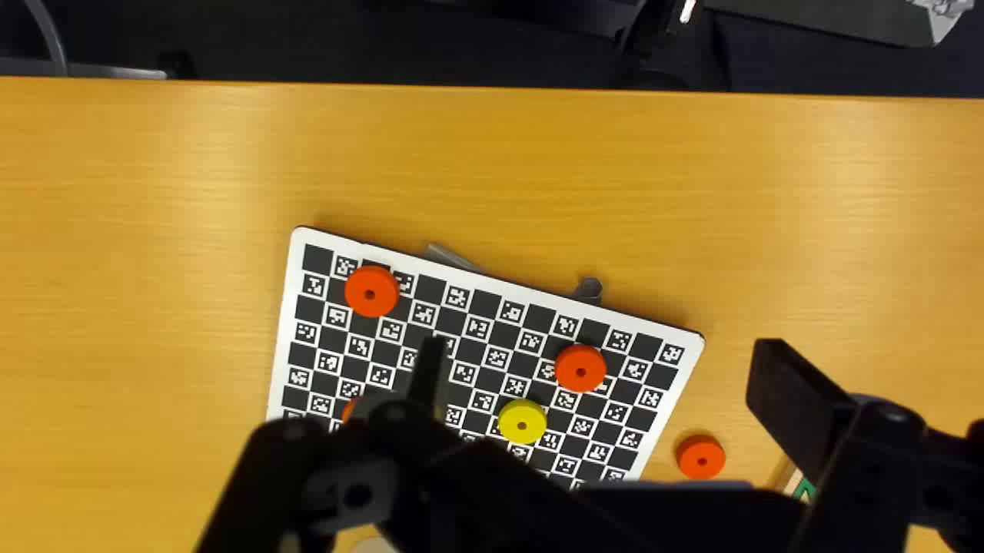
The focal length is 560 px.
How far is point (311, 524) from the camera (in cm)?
10.8
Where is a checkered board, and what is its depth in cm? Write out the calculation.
Position in the image: (507, 323)
Opposite edges: (279, 321), (665, 422)
Size in pixels = sqrt((665 - 279)^2 + (422 - 321)^2) = 399 px
Real size ≈ 29.8 cm
Depth = focal length * real size / size in pixels = 560 * 29.8 / 399 = 41.8 cm
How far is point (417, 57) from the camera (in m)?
1.254
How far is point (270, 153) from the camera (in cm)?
38.6
